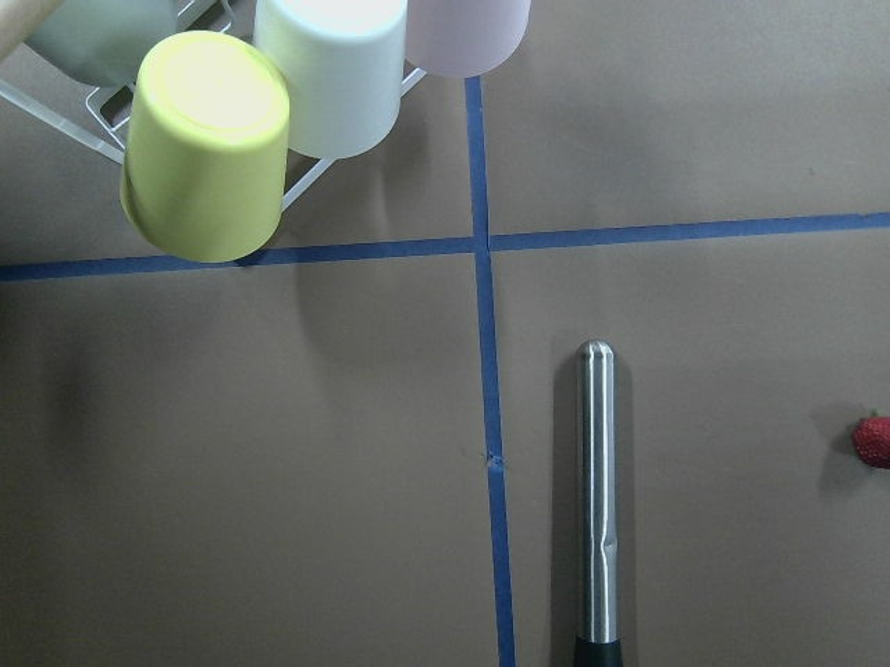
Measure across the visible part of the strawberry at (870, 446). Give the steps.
Real size: about 2.8 cm
Edge pixels: (870, 417), (870, 466)
Size in the image = 466 - 417 = 49 px
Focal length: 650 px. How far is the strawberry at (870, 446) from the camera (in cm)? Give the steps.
Depth = focal length * real size / size in the image = 650 * 2.8 / 49 = 37.1 cm
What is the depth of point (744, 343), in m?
0.394
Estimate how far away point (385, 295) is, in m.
0.398
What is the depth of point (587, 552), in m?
0.375
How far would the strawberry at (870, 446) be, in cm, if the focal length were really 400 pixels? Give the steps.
Depth = focal length * real size / size in the image = 400 * 2.8 / 49 = 22.9 cm
